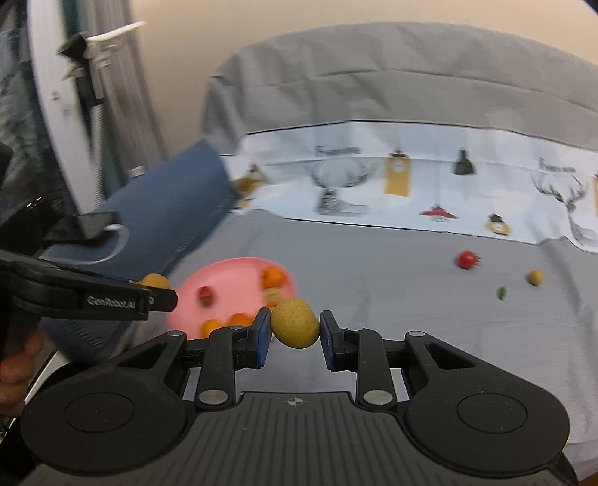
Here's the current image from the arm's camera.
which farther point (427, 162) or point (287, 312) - point (427, 162)
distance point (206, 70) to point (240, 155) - 471 mm
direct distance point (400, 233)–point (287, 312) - 443 mm
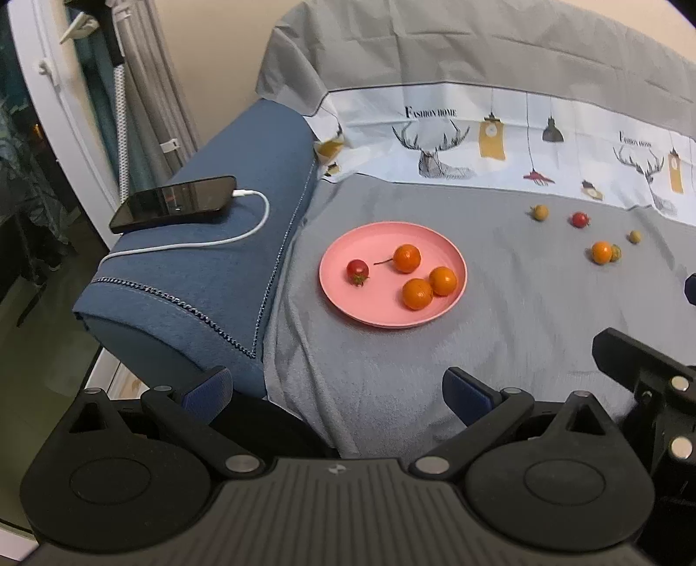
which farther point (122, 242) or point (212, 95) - point (212, 95)
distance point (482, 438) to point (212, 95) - 1145 mm
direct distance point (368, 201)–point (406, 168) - 152 mm
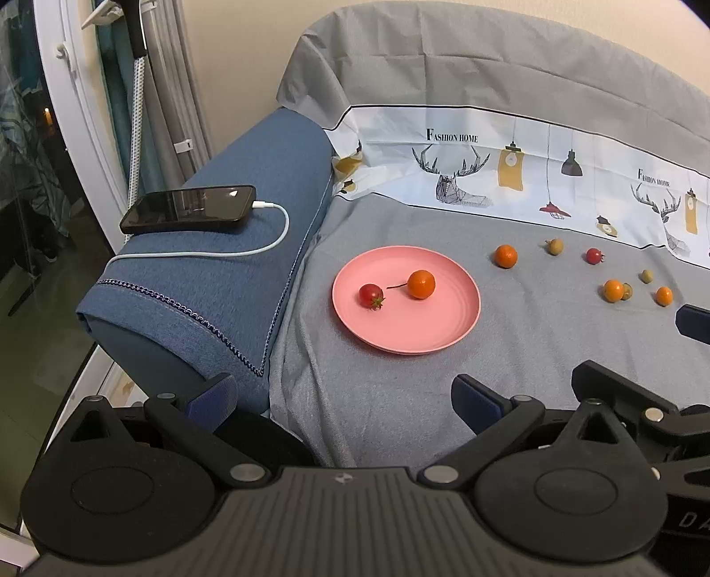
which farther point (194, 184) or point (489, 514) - point (194, 184)
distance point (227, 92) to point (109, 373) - 1002 mm
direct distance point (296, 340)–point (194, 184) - 262 mm
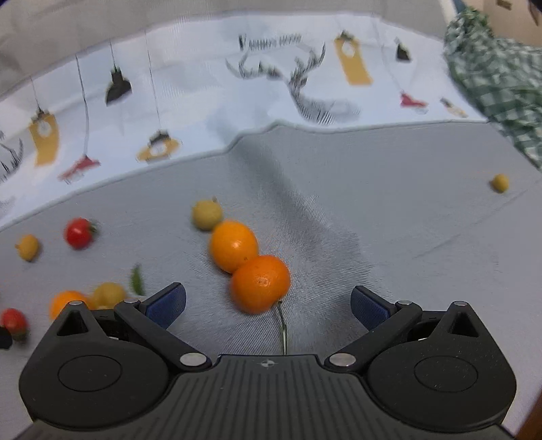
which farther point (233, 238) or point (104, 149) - point (104, 149)
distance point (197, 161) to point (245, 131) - 71 mm
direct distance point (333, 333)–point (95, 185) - 320 mm
